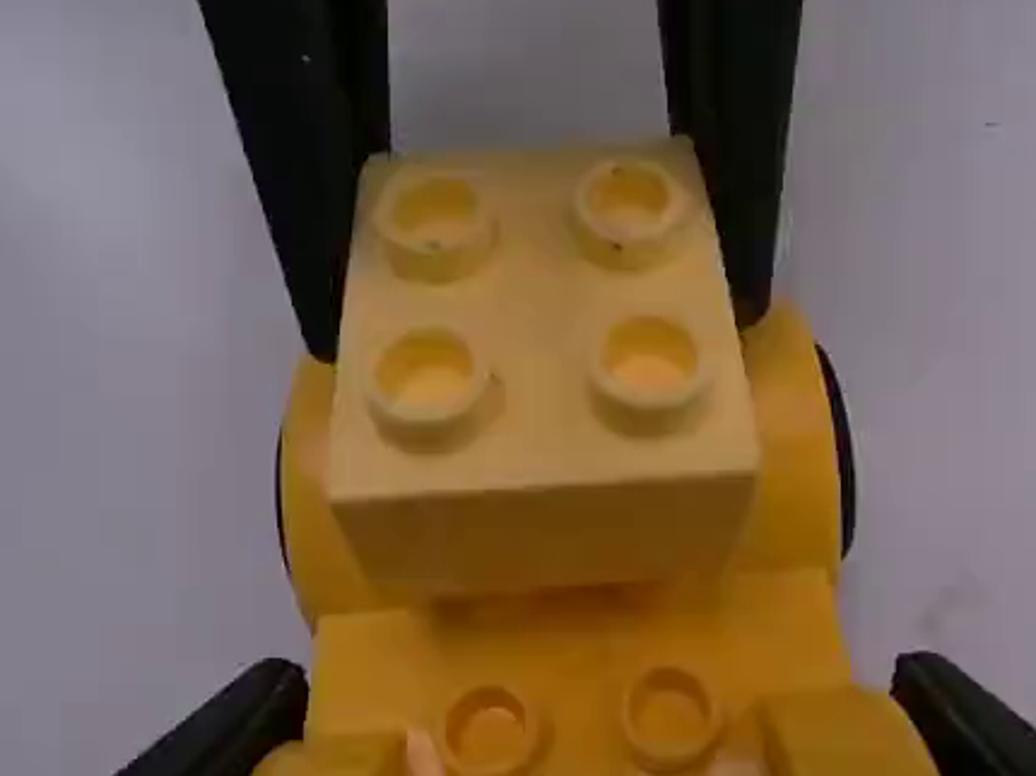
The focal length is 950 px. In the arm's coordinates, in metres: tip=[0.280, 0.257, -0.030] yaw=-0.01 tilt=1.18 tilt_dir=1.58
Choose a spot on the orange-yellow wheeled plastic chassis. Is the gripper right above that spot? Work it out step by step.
Orange-yellow wheeled plastic chassis: at (581, 630)
Spot straight below the gripper: (609, 712)
Gap right in the picture ≈ -0.002 m
Gap up in the picture ≈ 0.004 m
Picture right, in the arm's axes = (cos(yaw), sin(yaw)) = (cos(-0.01), sin(-0.01)) = (1.000, -0.010)
Picture up, in the arm's axes = (-sin(yaw), cos(yaw)) = (0.010, 1.000)
Move = gap right × picture right + gap up × picture up = -0.002 × (1.000, -0.010) + 0.004 × (0.010, 1.000) = (-0.002, 0.004) m
Target = tip + move = (0.280, 0.257) + (-0.002, 0.004) = (0.278, 0.261) m
Length of the move = √((-0.002)² + 0.004²) = 0.004 m
Lined up (within 0.02 m)? 0.004 < 0.02, so yes
